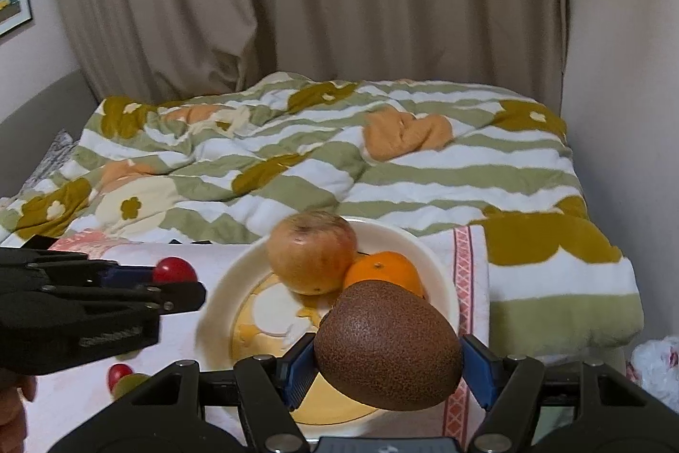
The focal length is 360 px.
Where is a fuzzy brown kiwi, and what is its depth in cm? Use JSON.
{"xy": [386, 349], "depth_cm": 11.4}
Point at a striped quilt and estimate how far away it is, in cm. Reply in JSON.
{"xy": [210, 167], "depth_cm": 82.5}
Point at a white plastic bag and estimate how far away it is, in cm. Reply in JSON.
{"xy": [664, 368], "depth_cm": 45.7}
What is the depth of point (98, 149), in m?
0.913
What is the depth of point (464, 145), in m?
0.796
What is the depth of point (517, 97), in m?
1.013
